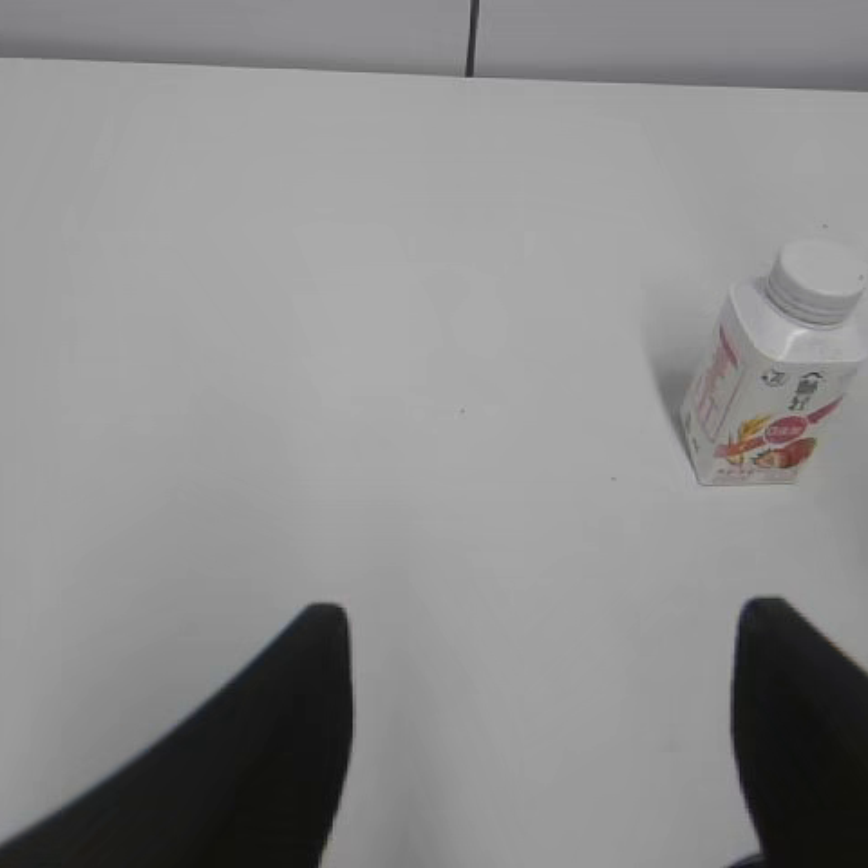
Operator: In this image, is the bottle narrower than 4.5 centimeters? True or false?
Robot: False.
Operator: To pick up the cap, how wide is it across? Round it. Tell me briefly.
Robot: Somewhere near 4 centimeters.
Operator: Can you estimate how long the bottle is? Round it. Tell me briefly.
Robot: I'd say 13 centimeters.
